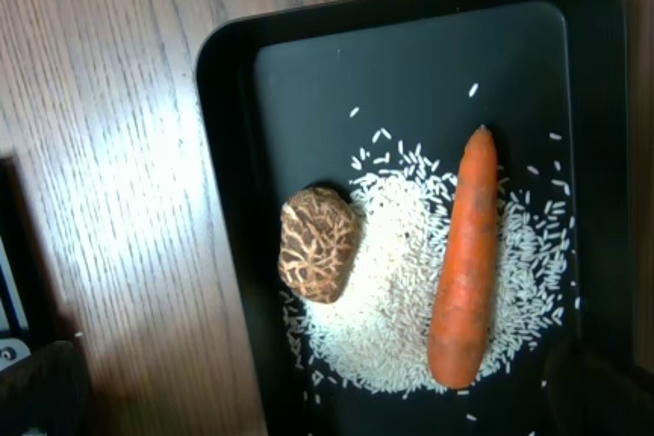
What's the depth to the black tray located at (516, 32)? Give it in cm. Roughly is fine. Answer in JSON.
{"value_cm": 24}

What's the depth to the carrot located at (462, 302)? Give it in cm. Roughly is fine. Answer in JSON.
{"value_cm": 25}

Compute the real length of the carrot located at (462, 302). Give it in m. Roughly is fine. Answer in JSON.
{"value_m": 0.13}

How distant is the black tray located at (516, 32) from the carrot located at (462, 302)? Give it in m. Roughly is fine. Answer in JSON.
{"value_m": 0.14}

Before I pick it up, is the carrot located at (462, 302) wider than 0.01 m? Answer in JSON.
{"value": true}

